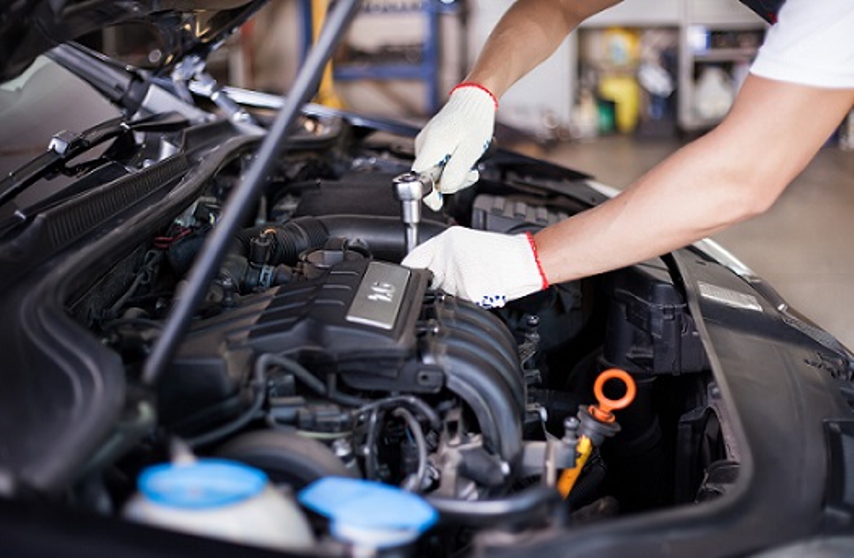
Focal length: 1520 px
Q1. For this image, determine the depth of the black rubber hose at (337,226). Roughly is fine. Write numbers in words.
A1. seven feet

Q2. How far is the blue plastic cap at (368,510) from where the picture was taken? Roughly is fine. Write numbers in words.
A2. four feet

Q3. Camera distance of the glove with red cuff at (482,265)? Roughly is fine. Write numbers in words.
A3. six feet

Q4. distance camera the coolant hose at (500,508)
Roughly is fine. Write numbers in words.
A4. four feet

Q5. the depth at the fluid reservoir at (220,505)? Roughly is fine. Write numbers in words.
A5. four feet

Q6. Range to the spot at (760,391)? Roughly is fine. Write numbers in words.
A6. five feet

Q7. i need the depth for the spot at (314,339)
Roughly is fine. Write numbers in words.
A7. five feet

